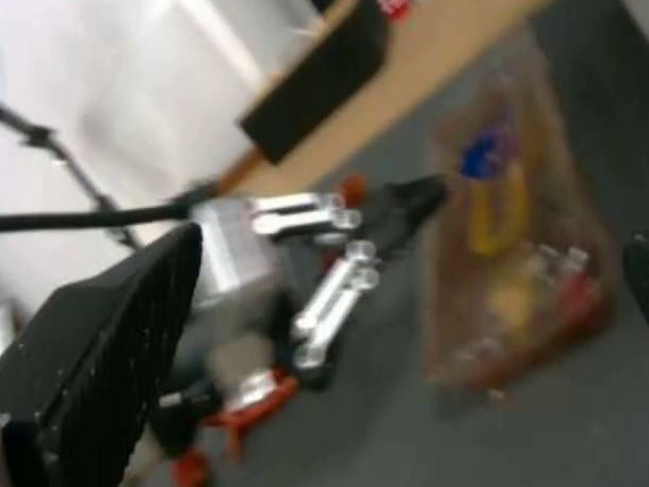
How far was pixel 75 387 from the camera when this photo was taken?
8.1 centimetres

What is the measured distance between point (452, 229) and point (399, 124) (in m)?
0.220

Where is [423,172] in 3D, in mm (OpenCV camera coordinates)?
(91, -49, 467)

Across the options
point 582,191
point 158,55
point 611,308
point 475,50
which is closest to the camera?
point 611,308

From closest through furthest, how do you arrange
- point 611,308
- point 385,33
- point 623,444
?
point 623,444 → point 611,308 → point 385,33

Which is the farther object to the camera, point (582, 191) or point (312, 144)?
point (312, 144)

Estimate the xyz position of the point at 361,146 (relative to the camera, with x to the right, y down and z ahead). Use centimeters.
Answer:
(4.4, -8.5, 59.6)

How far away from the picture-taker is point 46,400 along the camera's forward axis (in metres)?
0.077

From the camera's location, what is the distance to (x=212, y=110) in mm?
886

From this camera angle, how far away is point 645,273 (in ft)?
0.363

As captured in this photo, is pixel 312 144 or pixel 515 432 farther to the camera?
pixel 312 144

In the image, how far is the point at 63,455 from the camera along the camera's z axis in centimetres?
7.7

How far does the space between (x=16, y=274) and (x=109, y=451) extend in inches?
56.07

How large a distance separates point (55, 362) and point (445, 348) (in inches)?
9.82

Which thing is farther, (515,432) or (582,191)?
(582,191)

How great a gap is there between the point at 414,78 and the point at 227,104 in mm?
382

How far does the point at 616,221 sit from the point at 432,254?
119 millimetres

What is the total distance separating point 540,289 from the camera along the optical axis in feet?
0.906

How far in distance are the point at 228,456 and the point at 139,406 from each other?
0.373 meters

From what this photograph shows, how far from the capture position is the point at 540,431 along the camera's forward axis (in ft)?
0.843

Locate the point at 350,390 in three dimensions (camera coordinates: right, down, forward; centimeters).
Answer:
(1.9, 8.0, 38.0)

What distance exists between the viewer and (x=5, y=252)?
128.4 centimetres

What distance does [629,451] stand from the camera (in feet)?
0.724
